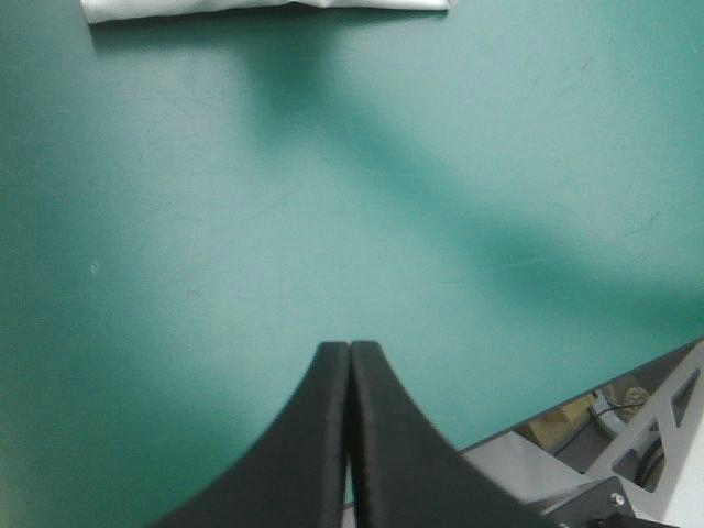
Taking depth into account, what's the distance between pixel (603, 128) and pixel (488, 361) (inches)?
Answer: 8.2in
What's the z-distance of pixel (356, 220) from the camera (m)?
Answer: 0.349m
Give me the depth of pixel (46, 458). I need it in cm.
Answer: 27.3cm
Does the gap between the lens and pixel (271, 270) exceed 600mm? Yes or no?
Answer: No
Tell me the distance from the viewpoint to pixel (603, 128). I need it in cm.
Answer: 42.0cm
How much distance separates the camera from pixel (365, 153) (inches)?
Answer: 14.4in
